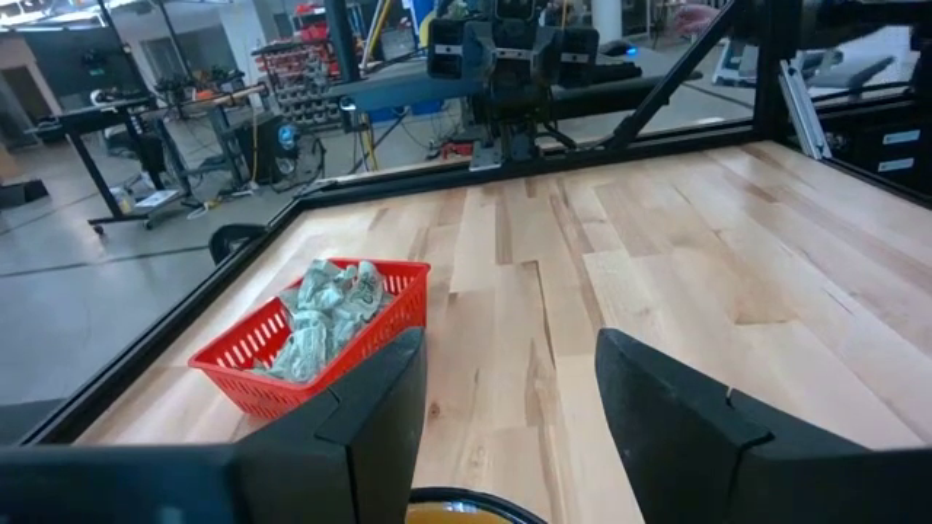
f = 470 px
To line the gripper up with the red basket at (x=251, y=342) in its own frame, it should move 17.8 centimetres left and 12.2 centimetres down.
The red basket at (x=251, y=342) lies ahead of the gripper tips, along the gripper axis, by 22.0 centimetres.
